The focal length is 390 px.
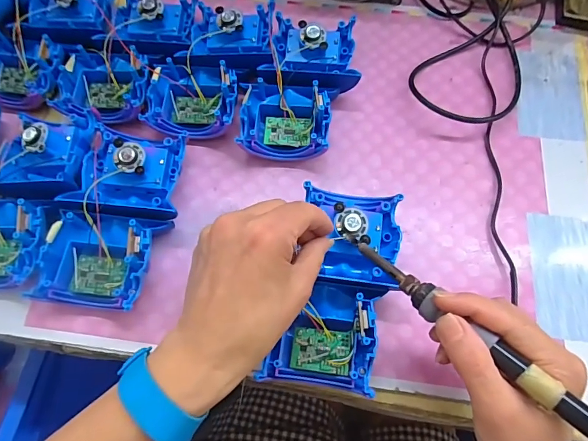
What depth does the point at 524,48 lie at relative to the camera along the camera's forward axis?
42.2cm

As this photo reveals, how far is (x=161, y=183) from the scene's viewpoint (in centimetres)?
34.2

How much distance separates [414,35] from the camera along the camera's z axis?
0.435 m

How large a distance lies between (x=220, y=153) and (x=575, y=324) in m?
0.339

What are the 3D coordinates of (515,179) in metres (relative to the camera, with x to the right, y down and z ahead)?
(0.206, -0.038, 0.362)

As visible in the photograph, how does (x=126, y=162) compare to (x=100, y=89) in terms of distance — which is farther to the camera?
(x=100, y=89)

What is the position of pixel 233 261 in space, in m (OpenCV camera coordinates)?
(-0.033, 0.022, 0.214)

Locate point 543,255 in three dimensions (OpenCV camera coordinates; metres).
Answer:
(0.214, 0.030, 0.334)

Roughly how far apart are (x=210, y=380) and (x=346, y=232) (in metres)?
0.148

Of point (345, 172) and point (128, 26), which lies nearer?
point (345, 172)

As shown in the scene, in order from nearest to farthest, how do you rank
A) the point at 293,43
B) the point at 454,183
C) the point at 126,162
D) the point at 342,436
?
the point at 126,162
the point at 454,183
the point at 293,43
the point at 342,436

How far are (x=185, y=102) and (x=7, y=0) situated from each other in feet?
0.686

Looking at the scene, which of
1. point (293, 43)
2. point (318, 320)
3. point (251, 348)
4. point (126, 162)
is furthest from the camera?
point (293, 43)

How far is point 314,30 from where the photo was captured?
0.381 m

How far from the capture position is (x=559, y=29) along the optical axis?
17.07 inches

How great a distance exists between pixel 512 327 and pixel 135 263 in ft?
0.868

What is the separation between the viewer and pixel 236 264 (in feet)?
0.700

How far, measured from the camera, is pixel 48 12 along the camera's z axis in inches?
16.87

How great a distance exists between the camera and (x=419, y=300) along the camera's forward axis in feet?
0.829

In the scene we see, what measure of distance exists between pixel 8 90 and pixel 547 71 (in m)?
0.549

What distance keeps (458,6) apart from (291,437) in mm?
532

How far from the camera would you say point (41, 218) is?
12.79 inches

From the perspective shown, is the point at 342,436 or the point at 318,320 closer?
the point at 318,320
